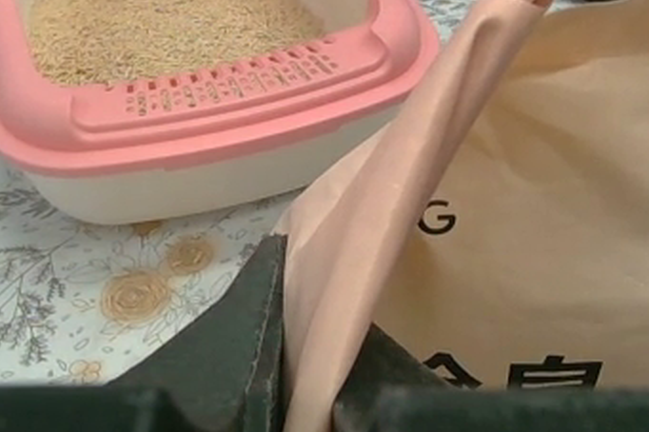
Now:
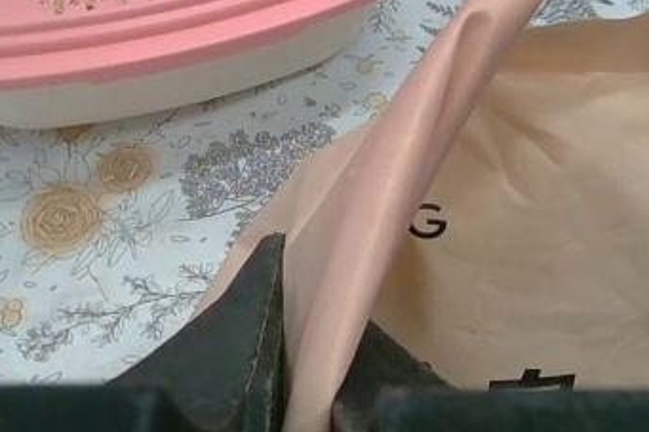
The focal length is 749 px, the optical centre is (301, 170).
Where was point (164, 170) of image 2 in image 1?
[224, 256]
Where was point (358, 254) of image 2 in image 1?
moved
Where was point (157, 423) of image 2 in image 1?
on the gripper
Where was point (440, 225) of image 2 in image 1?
moved
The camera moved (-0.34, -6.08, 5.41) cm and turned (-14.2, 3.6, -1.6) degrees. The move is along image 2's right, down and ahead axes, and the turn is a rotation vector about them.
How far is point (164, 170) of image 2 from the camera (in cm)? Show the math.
Match in image 1: (224, 256)
Lens distortion: small
Without the rotation = (224, 256) rotated by (14.2, -3.6, 1.6) degrees = (176, 66)
Disparity in y = 66 − 170 = -104 px
Pixels from centre = 66 − 170 = -104 px
Depth = (focal length × move down − pixels from centre × move ahead) / disparity = (749 × (-6.08) − (-104) × 5.41) / (-104) = (-4553.92 − (-562.64)) / (-104) = -3991.28 / (-104) = 38.4 cm
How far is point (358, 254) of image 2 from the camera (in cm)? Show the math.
Match in image 1: it moved, so can't triangulate
Estimated depth ≈ 9.1 cm
